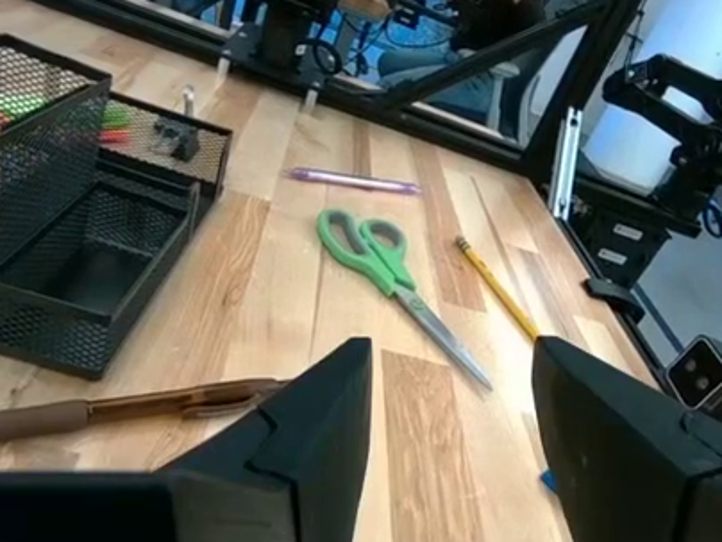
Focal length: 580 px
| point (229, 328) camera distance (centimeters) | 33 |
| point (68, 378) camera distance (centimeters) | 27 |
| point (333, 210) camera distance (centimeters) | 48 |
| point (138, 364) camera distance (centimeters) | 29 |
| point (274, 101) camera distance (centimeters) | 67 |
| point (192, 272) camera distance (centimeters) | 36 |
